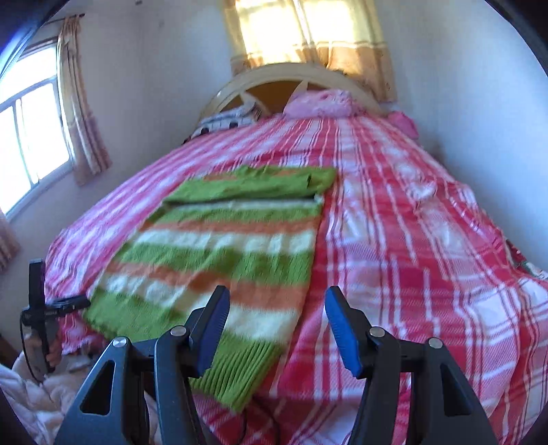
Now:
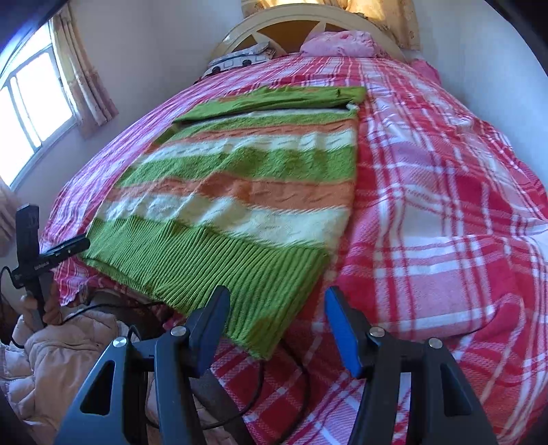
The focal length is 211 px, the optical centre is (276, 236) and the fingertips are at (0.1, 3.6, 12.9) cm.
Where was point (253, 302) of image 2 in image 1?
[230, 377]
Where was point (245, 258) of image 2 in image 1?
[224, 347]
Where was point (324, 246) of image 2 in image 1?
[277, 343]
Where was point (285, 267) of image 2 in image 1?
[251, 355]
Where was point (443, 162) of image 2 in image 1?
[388, 258]
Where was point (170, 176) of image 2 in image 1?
[164, 265]
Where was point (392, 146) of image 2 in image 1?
[344, 247]
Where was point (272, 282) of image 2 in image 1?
[242, 365]
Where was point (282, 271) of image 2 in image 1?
[249, 358]
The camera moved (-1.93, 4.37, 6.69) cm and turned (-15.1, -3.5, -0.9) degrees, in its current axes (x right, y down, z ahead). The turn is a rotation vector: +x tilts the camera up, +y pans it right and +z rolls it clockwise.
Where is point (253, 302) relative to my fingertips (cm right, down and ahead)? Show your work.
Same point in image 1: (230, 377)
Lens distortion: too large to triangulate
Depth ≈ 13.0 cm
Right of the camera = (x - centre x) × depth / focal length = (253 - 276) × 13.0 / 211 = -1.4 cm
Down from the camera = (y - centre y) × depth / focal length = (302 - 236) × 13.0 / 211 = 4.1 cm
Offset = (right, down, depth) - fingertips = (-1.4, 4.1, 13.0) - (0.1, 3.6, 12.9) = (-1.5, 0.5, 0.1) cm
Would closing now pinch that exact spot? yes
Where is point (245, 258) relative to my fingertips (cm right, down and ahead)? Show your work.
Same point in image 1: (224, 347)
Lens distortion: too large to triangulate
Depth ≈ 15.5 cm
Right of the camera = (x - centre x) × depth / focal length = (245 - 276) × 15.5 / 211 = -2.3 cm
Down from the camera = (y - centre y) × depth / focal length = (258 - 236) × 15.5 / 211 = 1.6 cm
Offset = (right, down, depth) - fingertips = (-2.3, 1.6, 15.5) - (0.1, 3.6, 12.9) = (-2.4, -2.0, 2.6) cm
Would closing now pinch that exact spot? no
